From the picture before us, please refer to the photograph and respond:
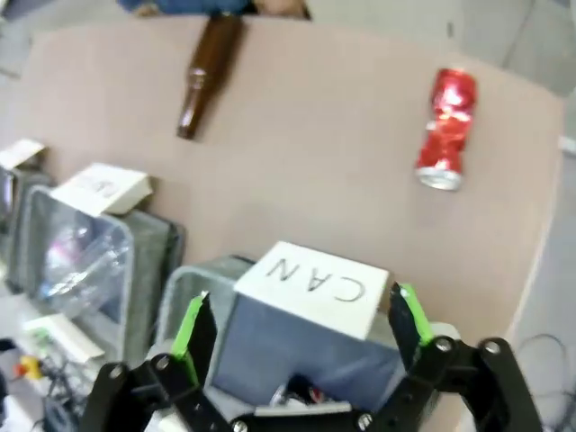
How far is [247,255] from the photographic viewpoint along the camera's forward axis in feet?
1.23

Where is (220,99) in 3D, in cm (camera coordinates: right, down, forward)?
(-7.5, -15.5, 37.9)

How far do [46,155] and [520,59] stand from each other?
1495 millimetres

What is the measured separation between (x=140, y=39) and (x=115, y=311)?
417 millimetres

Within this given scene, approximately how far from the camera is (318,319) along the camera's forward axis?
24.9 centimetres

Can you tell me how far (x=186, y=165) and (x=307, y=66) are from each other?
18.9 cm

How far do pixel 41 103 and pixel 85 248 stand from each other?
358mm

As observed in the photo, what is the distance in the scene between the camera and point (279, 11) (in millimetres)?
353

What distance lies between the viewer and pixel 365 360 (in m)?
0.33

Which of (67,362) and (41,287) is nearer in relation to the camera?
(41,287)

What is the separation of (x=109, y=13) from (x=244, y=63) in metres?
1.82

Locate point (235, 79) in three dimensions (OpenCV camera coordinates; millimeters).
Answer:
(-57, -178, 371)

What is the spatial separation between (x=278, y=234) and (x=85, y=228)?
12.08 inches

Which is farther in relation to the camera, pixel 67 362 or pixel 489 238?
pixel 67 362

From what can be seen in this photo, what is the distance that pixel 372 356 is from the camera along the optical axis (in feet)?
1.07

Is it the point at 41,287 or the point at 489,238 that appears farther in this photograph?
the point at 41,287

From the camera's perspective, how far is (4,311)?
1.901ft

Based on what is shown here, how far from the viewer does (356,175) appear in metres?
0.33

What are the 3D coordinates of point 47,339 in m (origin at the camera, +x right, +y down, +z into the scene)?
(-0.612, 0.297, 0.663)

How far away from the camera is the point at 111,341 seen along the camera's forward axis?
0.40 metres

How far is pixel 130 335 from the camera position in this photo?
344mm

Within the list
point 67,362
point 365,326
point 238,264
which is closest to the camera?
point 365,326

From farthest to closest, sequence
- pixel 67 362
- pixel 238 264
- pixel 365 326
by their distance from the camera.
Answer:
1. pixel 67 362
2. pixel 238 264
3. pixel 365 326
